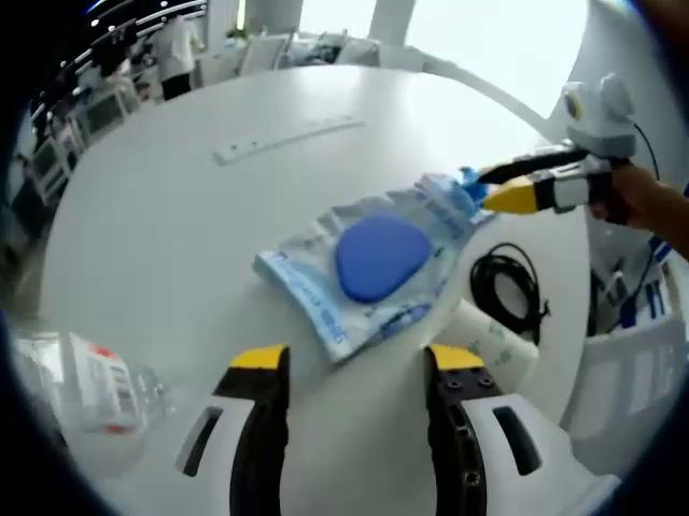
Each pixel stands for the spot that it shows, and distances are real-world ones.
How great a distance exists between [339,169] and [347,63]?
1966mm

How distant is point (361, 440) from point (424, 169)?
360mm

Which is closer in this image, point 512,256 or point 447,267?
point 447,267

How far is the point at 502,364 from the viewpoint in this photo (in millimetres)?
120

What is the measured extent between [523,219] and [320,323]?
1.245ft

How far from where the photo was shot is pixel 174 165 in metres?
0.257

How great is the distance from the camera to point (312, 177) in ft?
0.903

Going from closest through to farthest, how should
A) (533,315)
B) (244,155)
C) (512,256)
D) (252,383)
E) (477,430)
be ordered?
1. (477,430)
2. (252,383)
3. (533,315)
4. (512,256)
5. (244,155)

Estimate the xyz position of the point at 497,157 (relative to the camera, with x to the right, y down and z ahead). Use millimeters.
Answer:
(360, -241, 459)

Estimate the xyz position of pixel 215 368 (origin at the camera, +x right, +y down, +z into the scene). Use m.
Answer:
(-0.108, 0.090, 0.138)

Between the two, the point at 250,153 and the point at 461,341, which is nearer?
the point at 461,341

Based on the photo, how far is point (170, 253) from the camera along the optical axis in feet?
0.594

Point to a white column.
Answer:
(390, 19)

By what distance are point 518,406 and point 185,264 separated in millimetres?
260

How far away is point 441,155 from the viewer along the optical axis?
15.02 inches

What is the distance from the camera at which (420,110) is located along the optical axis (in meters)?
0.530

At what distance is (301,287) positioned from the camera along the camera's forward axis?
0.547ft

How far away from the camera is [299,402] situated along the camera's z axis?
0.138 meters
